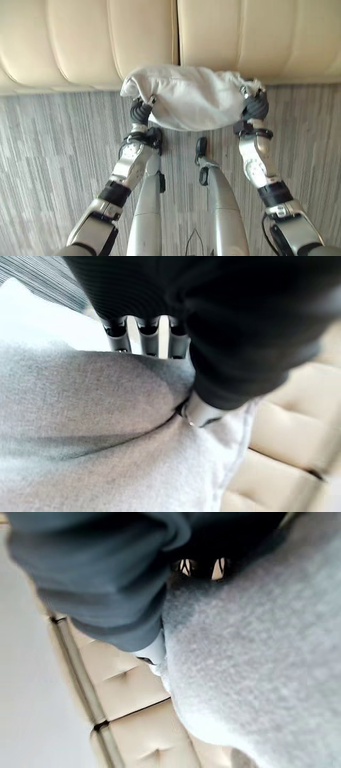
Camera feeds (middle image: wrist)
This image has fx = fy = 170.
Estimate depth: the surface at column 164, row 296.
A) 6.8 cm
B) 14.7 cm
A) 6.8 cm
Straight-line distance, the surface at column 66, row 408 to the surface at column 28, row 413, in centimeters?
1.7 cm
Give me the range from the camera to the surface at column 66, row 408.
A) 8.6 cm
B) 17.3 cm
A) 8.6 cm
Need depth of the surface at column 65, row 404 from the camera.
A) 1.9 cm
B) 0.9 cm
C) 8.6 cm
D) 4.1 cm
C) 8.6 cm
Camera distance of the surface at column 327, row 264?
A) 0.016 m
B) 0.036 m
B) 0.036 m
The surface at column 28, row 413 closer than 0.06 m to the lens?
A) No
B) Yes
A) No
